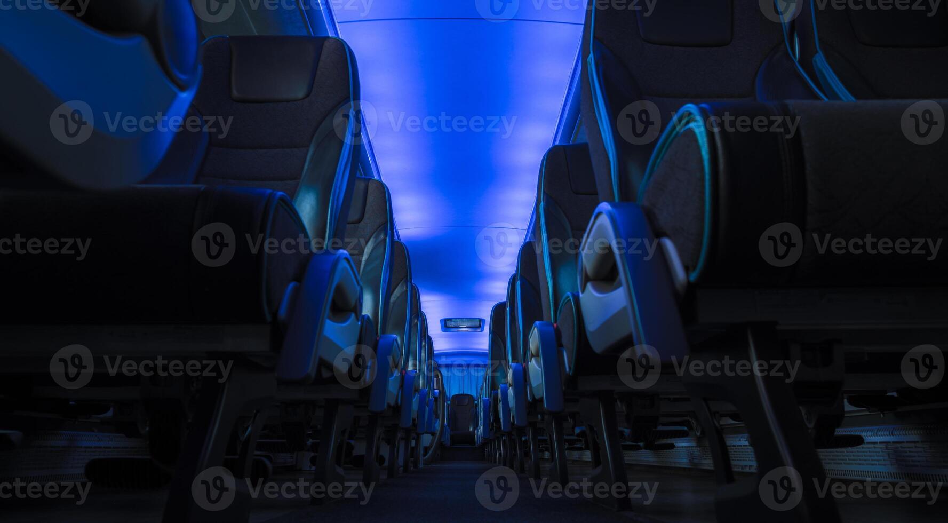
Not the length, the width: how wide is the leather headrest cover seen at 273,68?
Approx. 0.27 m.

